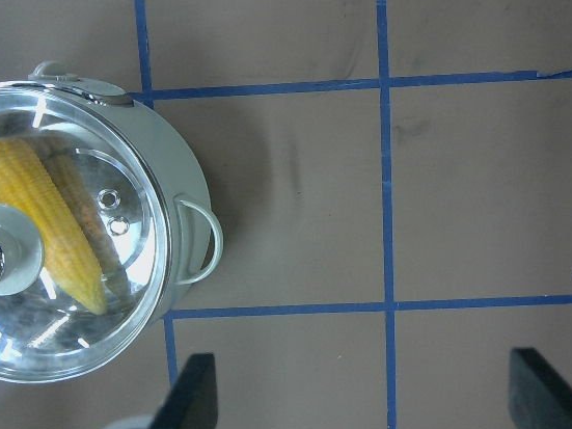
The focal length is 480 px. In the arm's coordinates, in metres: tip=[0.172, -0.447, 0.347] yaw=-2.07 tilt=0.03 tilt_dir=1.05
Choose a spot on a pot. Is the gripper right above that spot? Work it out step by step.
Pot: at (181, 183)
Going straight down, the gripper lands at: (347, 208)
Error right in the picture: about -0.143 m
Error up in the picture: about 0.036 m
Picture right, in the arm's axes = (cos(yaw), sin(yaw)) = (cos(-2.07), sin(-2.07)) = (-0.479, -0.878)
Picture up, in the arm's axes = (-sin(yaw), cos(yaw)) = (0.878, -0.479)
Move = error right * picture right + error up * picture up = -0.143 * (-0.479, -0.878) + 0.036 * (0.878, -0.479) = (0.100, 0.108) m
Target = tip + move = (0.172, -0.447) + (0.100, 0.108) = (0.272, -0.339) m
Length of the move = sqrt(0.100^2 + 0.108^2) = 0.147 m
Lined up (within 0.02 m)? 0.147 >= 0.02, so no
